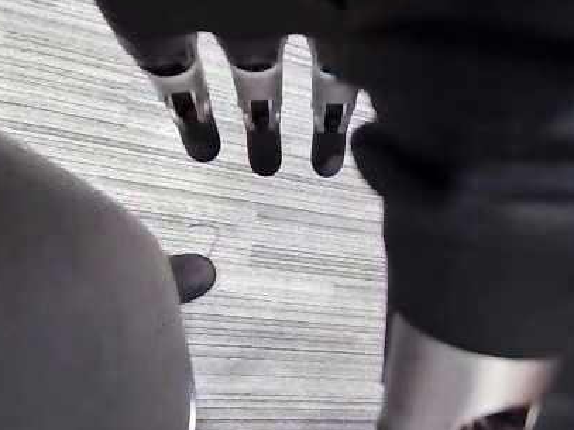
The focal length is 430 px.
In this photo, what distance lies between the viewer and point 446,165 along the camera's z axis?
0.062 meters

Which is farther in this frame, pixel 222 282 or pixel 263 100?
pixel 222 282

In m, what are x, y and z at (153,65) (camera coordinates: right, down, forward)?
(-0.035, -0.039, 0.122)

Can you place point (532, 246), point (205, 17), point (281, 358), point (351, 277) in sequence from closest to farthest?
point (532, 246), point (205, 17), point (281, 358), point (351, 277)

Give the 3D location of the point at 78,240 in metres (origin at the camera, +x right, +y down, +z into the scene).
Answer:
(-0.071, 0.009, 0.149)

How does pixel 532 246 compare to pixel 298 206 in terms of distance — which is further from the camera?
pixel 298 206

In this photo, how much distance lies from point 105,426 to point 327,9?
13.5 centimetres

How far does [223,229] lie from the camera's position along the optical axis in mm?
620

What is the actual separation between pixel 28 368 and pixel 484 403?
0.382 ft

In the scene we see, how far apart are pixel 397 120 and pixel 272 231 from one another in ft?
1.884

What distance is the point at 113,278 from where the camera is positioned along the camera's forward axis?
16.1cm

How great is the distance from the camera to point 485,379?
6.6cm

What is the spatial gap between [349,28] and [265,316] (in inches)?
22.26

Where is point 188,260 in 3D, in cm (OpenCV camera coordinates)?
(-13.3, 6.3, 58.2)

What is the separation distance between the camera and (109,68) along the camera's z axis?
62.9 cm

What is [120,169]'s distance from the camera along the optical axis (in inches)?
23.71

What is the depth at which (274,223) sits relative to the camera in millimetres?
640

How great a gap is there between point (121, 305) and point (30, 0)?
621 mm

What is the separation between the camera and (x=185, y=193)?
24.32 inches

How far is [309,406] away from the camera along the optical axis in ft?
1.928

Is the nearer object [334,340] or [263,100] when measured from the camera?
[263,100]

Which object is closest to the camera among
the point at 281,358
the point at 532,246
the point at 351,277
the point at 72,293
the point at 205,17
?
the point at 532,246

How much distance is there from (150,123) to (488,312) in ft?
2.032
